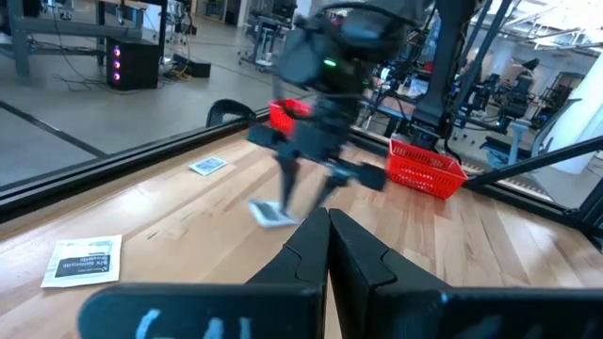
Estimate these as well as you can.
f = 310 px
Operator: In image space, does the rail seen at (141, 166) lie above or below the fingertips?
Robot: above
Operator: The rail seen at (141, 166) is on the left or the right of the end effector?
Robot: left
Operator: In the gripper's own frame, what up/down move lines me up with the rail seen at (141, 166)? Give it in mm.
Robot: down by 81
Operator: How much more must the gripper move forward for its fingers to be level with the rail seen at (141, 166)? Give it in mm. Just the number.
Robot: 303
